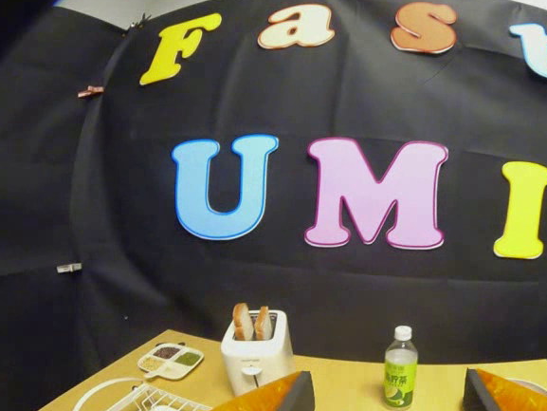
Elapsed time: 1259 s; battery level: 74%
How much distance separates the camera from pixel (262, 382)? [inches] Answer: about 18.8 inches
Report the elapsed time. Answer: The elapsed time is 1259 s.
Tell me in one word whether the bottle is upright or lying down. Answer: Upright
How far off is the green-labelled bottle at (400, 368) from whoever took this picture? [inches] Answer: about 16.6 inches
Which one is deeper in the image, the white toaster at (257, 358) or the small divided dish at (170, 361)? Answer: the small divided dish
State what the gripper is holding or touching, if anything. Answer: The gripper does not appear to be holding or touching anything.
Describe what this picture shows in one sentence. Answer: A light wooden table with a white toaster holding bread, a green-labelled bottle and a small divided dish stands in front of a black backdrop with large colourful letters, with orange gripper fingers at the bottom edge.
